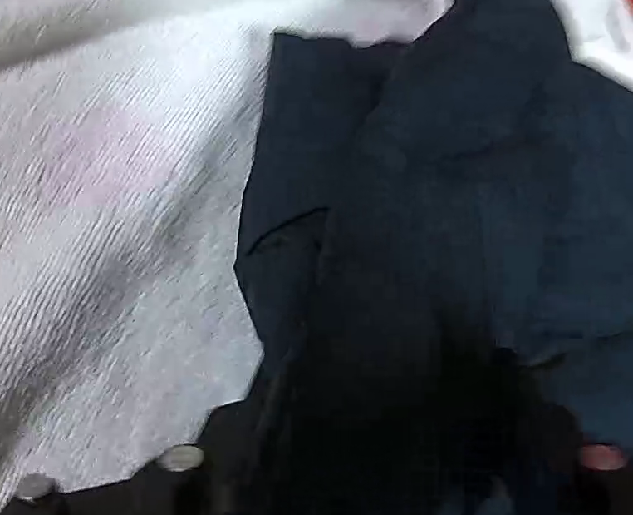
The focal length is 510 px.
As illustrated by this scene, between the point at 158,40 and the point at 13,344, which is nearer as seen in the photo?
the point at 13,344

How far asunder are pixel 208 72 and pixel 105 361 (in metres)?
0.094

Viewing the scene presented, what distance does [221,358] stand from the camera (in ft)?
0.430

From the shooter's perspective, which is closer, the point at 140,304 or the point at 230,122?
the point at 140,304

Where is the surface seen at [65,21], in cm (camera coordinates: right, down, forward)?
(-8.2, -7.2, 13.5)

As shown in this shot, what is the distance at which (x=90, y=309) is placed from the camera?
11.7 cm

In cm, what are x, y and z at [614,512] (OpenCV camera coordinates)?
(4.2, 3.9, 5.9)

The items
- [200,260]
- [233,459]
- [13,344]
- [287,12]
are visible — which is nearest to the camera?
[233,459]

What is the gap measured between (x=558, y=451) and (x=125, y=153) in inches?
5.01

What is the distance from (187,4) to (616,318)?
0.186m

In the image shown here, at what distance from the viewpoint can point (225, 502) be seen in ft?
0.247

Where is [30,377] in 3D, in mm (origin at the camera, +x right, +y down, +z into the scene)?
(-68, 29, 104)

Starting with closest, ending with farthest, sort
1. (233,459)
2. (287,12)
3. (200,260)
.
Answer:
(233,459), (200,260), (287,12)

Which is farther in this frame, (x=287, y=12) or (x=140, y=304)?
(x=287, y=12)

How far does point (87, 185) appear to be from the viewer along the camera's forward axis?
125mm

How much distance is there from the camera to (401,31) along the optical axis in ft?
0.723

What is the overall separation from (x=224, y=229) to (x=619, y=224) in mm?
138

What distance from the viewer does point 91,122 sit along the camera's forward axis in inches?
5.13

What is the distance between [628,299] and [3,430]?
0.195 metres

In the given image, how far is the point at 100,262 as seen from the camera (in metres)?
0.121

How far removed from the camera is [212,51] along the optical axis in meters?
0.157

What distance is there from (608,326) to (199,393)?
133mm

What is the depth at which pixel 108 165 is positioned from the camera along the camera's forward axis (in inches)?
5.10
